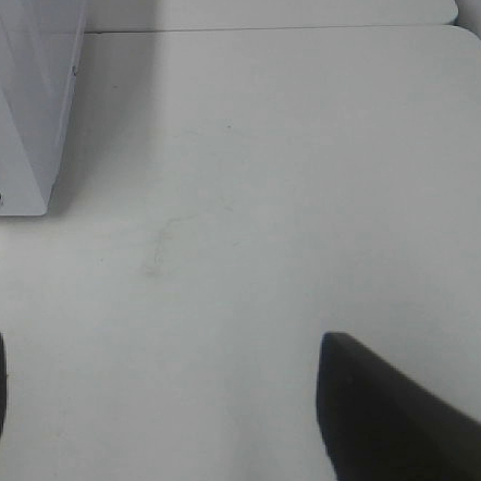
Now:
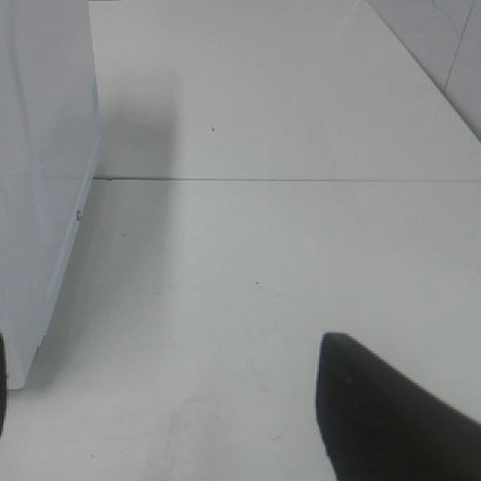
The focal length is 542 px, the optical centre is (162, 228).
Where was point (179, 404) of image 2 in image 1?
[164, 223]
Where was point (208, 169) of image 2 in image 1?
[190, 19]
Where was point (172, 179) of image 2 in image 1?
[156, 30]
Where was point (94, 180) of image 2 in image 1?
[85, 35]
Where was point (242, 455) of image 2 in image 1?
[210, 255]
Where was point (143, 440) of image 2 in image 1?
[138, 248]
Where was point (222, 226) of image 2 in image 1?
[202, 76]
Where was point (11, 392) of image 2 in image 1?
[34, 218]
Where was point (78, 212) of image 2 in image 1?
[74, 68]
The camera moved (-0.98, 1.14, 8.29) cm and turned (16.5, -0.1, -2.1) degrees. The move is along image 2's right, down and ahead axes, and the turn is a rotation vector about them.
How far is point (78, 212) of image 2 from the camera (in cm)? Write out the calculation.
Match in image 1: (74, 68)
Lens distortion: small
Corrected for the turn = (74, 68) rotated by (-16.5, 0.1, 2.1) degrees = (81, 226)
Shift in y = 226 - 212 = 14 px
Pixels from centre = 226 - 228 = -2 px
Depth = (focal length * move down - pixels from centre * move ahead) / shift = (542 * 1.14 - (-2) * 8.29) / 14 = (617.88 - (-16.58)) / 14 = 634.46 / 14 = 45.3 cm
